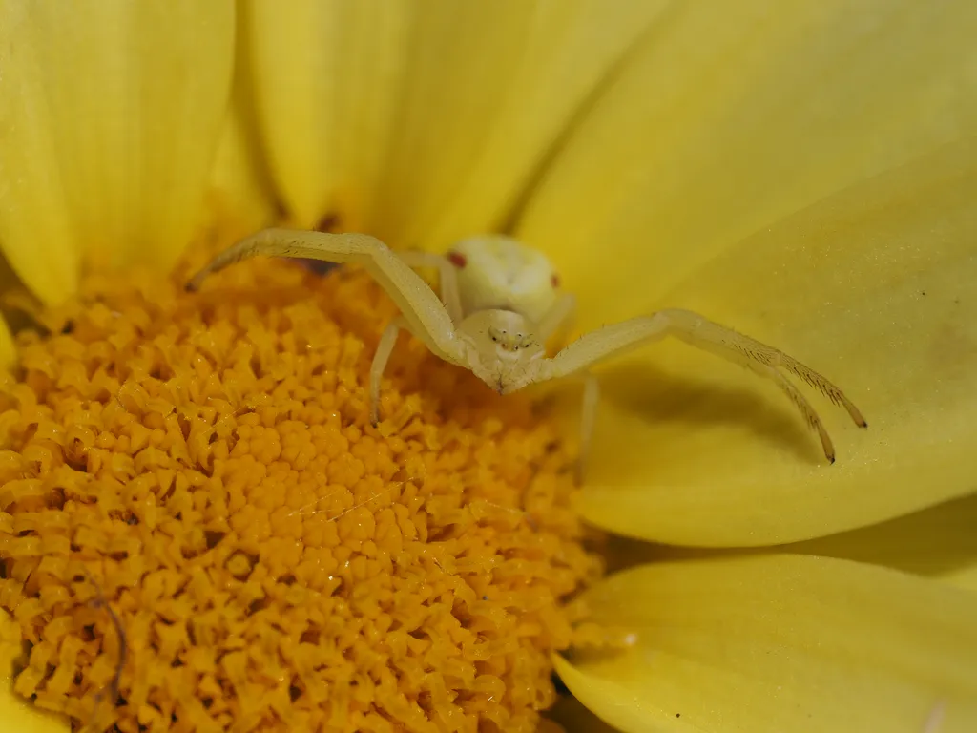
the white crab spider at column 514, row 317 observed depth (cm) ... 4.6
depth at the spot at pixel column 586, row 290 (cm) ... 4.8
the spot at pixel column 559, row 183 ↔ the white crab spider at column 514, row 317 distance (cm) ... 0.5
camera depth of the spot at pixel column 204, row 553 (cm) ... 4.0
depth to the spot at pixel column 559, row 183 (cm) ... 4.8
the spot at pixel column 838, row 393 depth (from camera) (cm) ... 4.2
